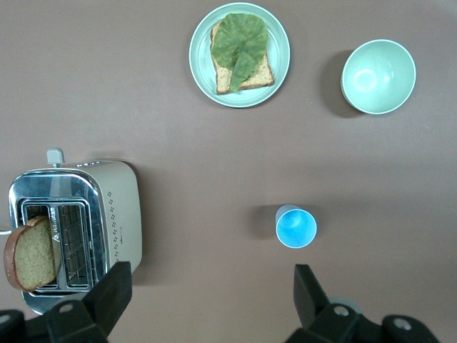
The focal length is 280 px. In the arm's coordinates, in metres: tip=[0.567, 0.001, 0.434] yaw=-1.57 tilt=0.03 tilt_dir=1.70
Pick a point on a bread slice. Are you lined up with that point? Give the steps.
Bread slice: at (27, 254)
Going straight down, the gripper lands at: (233, 184)
Gap right in the image ≈ -0.308 m
Gap up in the image ≈ -0.077 m
Image right, in the arm's axes = (cos(yaw), sin(yaw)) = (cos(-1.57), sin(-1.57)) = (0.001, -1.000)
Image up, in the arm's axes = (-sin(yaw), cos(yaw)) = (1.000, 0.001)
Move = gap right × image right + gap up × image up = -0.308 × (0.001, -1.000) + (-0.077) × (1.000, 0.001) = (-0.077, 0.308) m
Target = tip + move = (0.567, 0.001) + (-0.077, 0.308) = (0.490, 0.309) m
Length of the move = √((-0.077)² + 0.308²) = 0.317 m
Lined up (within 0.02 m)? 0.317 ≥ 0.02, so no
